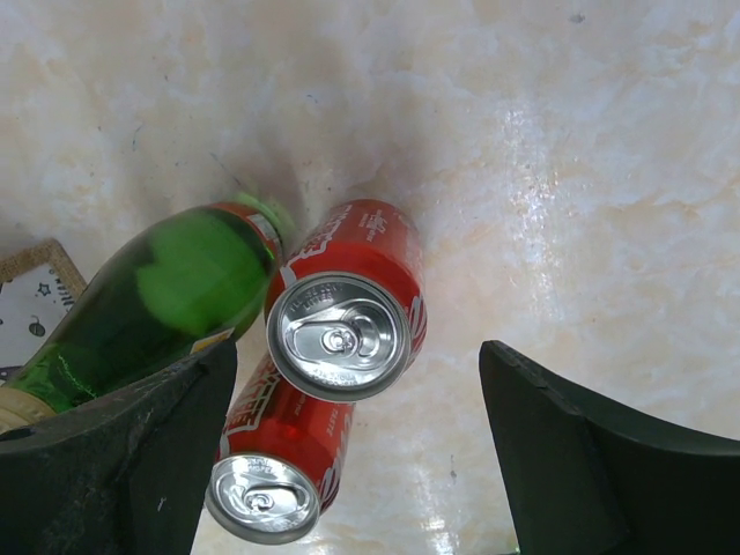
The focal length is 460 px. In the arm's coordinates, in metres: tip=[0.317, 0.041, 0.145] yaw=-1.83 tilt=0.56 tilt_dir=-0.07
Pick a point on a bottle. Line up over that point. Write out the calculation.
Bottle: pixel (183, 288)
Spot straight below the gripper: (364, 323)
Offset right in the picture ~ -0.074 m
Offset up in the picture ~ 0.006 m
Picture right, in the arm's axes = (cos(yaw), sin(yaw)) = (cos(-1.83), sin(-1.83)) = (-0.256, -0.967)
Picture up, in the arm's axes = (-sin(yaw), cos(yaw)) = (0.967, -0.256)
Move = offset right * picture right + offset up * picture up = -0.074 * (-0.256, -0.967) + 0.006 * (0.967, -0.256) = (0.025, 0.070) m
New position = tip + move = (0.317, 0.041) + (0.025, 0.070) = (0.342, 0.111) m
Distance to move = sqrt(0.025**2 + 0.070**2) = 0.074 m
Lined up to begin with (within 0.02 m)? 0.074 >= 0.02, so no
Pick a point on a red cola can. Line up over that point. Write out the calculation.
Red cola can: pixel (345, 311)
Spot straight below the gripper: (364, 323)
Offset right in the picture ~ -0.007 m
Offset up in the picture ~ 0.004 m
Picture right, in the arm's axes = (cos(yaw), sin(yaw)) = (cos(-1.83), sin(-1.83)) = (-0.256, -0.967)
Picture up, in the arm's axes = (-sin(yaw), cos(yaw)) = (0.967, -0.256)
Move = offset right * picture right + offset up * picture up = -0.007 * (-0.256, -0.967) + 0.004 * (0.967, -0.256) = (0.006, 0.006) m
New position = tip + move = (0.317, 0.041) + (0.006, 0.006) = (0.323, 0.047) m
Distance to move = sqrt(0.006**2 + 0.006**2) = 0.008 m
Lined up to begin with (within 0.02 m)? 0.008 < 0.02, so yes
